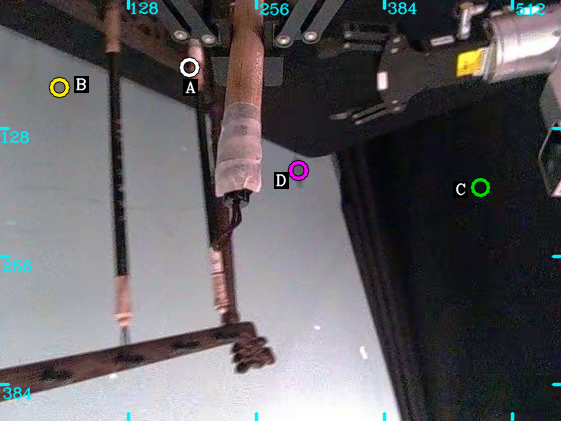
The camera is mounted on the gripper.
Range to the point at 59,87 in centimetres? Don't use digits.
Forty-three centimetres.
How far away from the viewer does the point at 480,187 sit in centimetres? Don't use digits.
Eighty-seven centimetres.
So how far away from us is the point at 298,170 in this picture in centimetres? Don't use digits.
Eighty-six centimetres.
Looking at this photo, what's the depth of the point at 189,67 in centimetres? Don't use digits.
Thirty-four centimetres.
